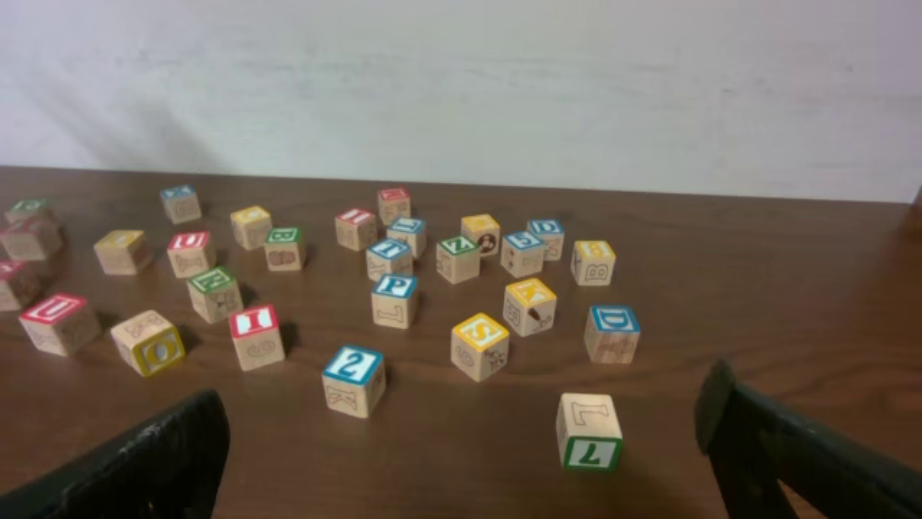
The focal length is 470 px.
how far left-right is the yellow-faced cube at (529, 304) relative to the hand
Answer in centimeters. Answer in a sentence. To line the gripper up with the yellow-faced cube at (529, 304), it needs to move 5.2 cm to the right.
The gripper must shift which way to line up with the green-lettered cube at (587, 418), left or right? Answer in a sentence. With respect to the fingers, the green-lettered cube at (587, 418) is located on the right.
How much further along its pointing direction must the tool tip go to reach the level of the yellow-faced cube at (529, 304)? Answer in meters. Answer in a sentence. Counting only the direction the gripper points, the yellow-faced cube at (529, 304) is ahead of the jaw tips by 0.227 m.
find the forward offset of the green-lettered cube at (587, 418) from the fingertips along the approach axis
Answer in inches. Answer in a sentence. Looking down the gripper's axis, the fingertips are behind the green-lettered cube at (587, 418) by 4.9 in.
